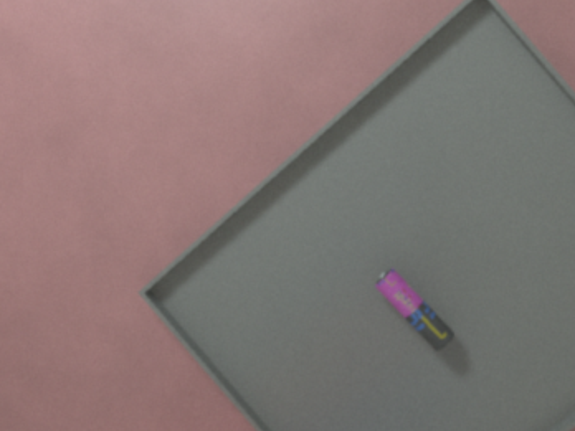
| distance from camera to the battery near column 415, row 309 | 322 millimetres |
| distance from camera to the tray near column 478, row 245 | 325 millimetres |
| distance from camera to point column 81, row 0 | 364 millimetres |
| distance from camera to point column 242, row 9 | 343 millimetres |
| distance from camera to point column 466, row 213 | 324 millimetres |
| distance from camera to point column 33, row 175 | 382 millimetres |
